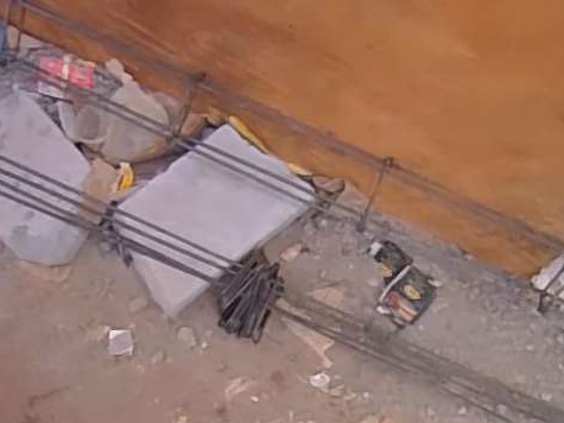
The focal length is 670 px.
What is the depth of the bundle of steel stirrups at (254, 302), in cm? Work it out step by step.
Opposite edges: (255, 261), (255, 344)
True size ≈ 14.1 cm
Apparent size = 344 - 261 = 83 px
Distance = focal length × true size / apparent size = 670 × 14.1 / 83 = 113.8 cm
